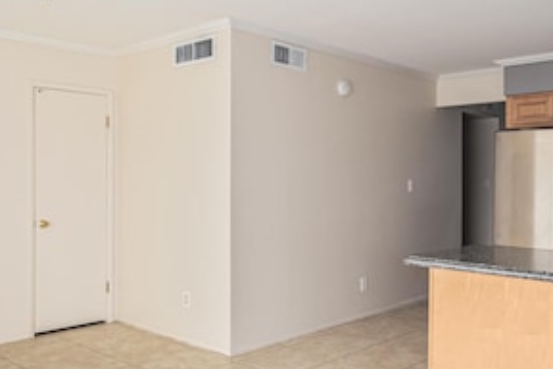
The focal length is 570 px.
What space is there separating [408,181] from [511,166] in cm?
120

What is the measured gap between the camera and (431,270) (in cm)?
289

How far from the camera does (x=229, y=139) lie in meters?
4.25

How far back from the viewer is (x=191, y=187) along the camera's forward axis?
4.58 metres

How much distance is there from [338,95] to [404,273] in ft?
6.66

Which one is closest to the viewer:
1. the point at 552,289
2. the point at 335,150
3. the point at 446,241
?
the point at 552,289

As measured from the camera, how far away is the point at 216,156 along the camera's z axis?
171 inches

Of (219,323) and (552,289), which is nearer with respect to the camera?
(552,289)

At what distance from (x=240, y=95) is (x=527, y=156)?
8.16ft

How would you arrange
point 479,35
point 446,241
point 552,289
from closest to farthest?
point 552,289, point 479,35, point 446,241

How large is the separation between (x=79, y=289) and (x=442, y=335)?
3518mm

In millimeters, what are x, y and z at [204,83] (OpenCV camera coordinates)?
(-531, -779, 4451)

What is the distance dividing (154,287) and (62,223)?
0.95m

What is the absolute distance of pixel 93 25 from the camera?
4.46 m

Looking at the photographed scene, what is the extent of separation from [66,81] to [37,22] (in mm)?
751

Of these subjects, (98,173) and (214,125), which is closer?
(214,125)

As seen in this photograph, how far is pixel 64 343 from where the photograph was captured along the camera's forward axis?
4.79 metres

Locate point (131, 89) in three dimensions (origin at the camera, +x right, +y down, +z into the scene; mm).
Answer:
(-1262, -853, 5249)

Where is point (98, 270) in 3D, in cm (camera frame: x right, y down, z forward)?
(-155, 76, 531)

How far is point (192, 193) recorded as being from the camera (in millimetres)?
4562

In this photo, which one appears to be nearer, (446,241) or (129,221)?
(129,221)

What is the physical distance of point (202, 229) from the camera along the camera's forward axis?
14.7 feet

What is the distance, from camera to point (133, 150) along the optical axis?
5213 millimetres
